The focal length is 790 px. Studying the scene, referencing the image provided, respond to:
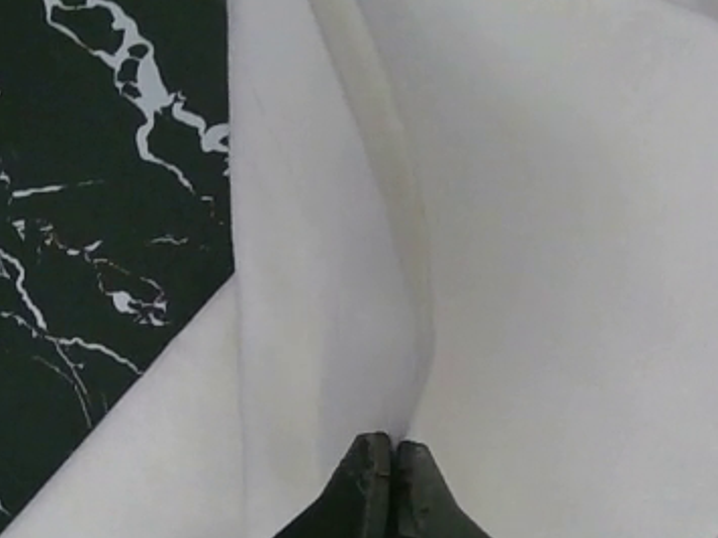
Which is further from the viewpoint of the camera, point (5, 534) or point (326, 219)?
point (5, 534)

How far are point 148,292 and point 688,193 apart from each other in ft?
0.506

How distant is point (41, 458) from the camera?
0.812 ft

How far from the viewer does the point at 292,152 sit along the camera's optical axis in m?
0.217

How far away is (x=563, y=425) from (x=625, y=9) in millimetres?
108

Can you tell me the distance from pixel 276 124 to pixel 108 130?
59 millimetres

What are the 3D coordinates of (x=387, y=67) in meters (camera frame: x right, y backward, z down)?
(0.008, -0.216, -0.053)

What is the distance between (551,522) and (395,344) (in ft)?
0.208

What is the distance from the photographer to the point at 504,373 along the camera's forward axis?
0.684ft

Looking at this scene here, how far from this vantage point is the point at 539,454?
0.205 metres

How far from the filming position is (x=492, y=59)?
211 millimetres

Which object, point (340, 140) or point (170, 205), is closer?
point (340, 140)

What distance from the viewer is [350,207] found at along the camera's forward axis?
0.697 feet

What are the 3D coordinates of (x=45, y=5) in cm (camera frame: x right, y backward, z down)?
(-9.4, -25.4, -7.9)

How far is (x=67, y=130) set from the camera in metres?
0.250

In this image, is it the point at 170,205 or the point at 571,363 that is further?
the point at 170,205

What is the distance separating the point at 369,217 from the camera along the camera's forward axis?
21.2cm

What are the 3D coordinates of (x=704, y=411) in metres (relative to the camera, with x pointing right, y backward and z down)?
(0.089, -0.194, 0.036)

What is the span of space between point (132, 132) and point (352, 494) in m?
0.166

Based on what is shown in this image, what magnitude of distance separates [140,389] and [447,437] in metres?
0.092

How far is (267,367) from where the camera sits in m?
0.219
